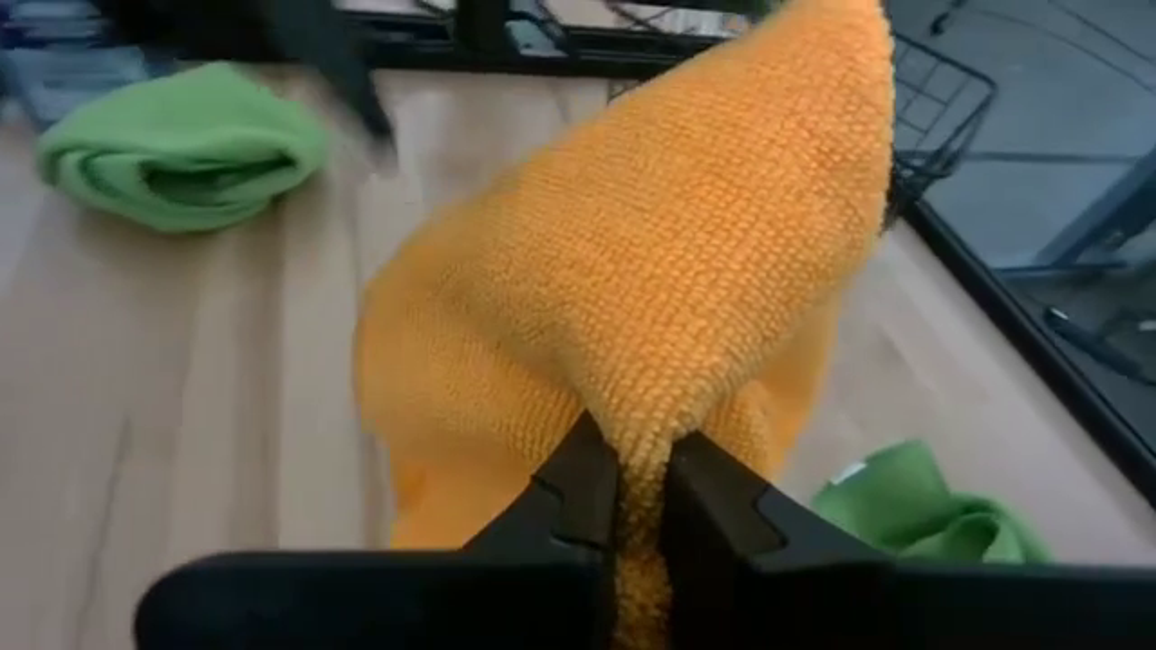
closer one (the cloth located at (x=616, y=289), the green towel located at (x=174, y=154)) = the cloth
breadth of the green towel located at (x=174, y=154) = 3.9 inches
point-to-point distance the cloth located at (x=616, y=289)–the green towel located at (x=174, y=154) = 13.7 inches
